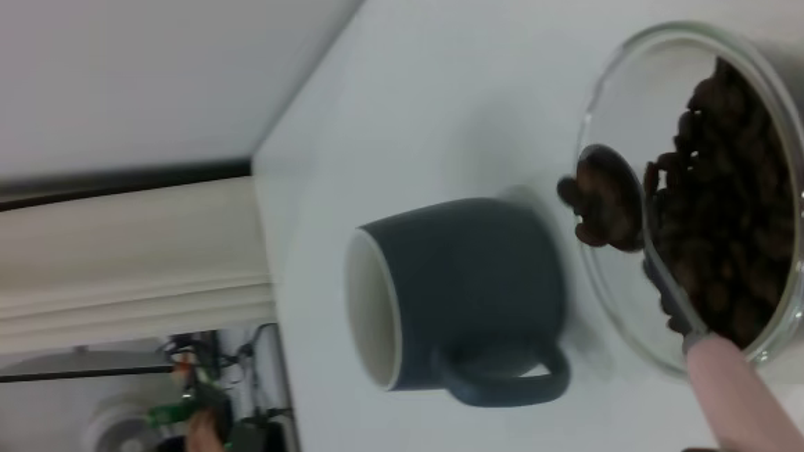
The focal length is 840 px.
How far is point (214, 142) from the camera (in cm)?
87.7
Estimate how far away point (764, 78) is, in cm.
18.6
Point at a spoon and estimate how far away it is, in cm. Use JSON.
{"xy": [750, 424], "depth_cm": 12.1}
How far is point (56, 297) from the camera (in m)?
0.889
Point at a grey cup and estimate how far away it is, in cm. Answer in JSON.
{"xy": [458, 297], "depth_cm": 37.3}
